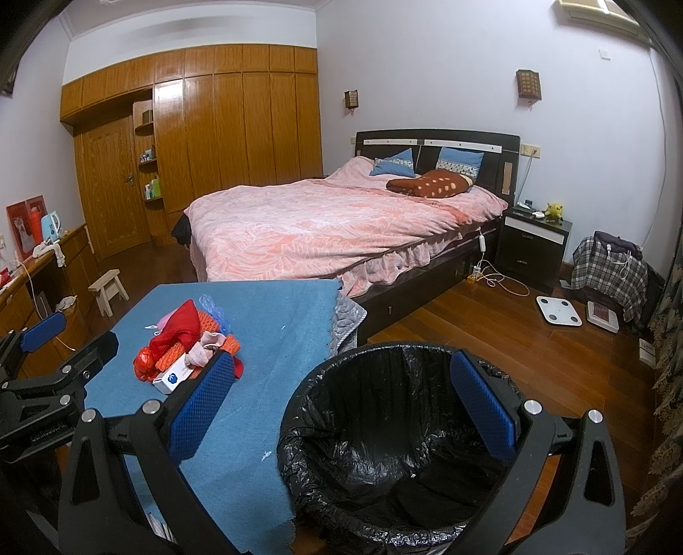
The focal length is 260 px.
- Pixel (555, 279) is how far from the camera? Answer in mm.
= 1310
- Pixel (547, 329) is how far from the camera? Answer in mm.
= 1092
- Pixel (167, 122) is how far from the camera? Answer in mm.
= 2121
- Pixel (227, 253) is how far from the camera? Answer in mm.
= 826
